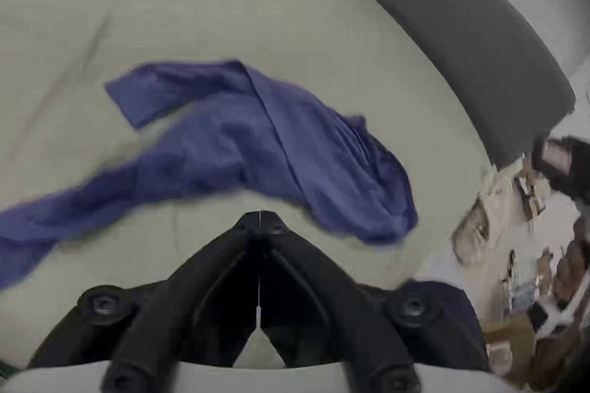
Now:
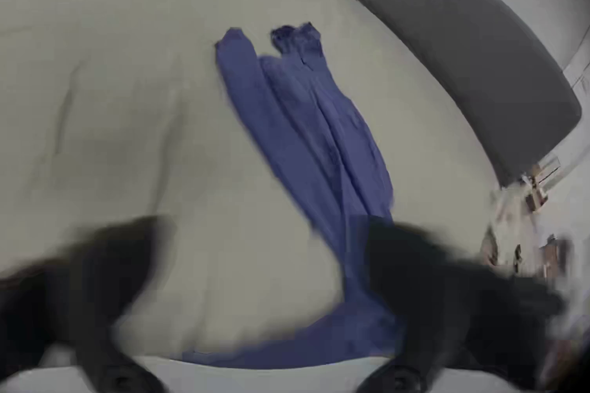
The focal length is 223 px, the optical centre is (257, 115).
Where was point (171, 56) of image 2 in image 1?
[197, 0]
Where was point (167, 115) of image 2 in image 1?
[193, 34]
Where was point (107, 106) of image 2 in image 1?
[145, 25]
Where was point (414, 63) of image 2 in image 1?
[410, 42]
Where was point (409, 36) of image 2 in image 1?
[407, 19]
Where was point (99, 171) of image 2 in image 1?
[136, 62]
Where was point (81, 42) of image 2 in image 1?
out of view
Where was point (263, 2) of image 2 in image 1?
out of view
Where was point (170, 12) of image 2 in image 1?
out of view
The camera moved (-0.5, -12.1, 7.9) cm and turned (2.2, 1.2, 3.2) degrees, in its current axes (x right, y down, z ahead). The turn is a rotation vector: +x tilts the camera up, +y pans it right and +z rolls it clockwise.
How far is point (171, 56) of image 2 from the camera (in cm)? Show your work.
Same point in image 1: (197, 0)
Lens distortion: too large to triangulate
Depth by eye ≈ 35.7 cm
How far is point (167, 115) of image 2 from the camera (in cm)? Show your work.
Same point in image 1: (193, 34)
Lens distortion: too large to triangulate
Depth by eye ≈ 28.5 cm
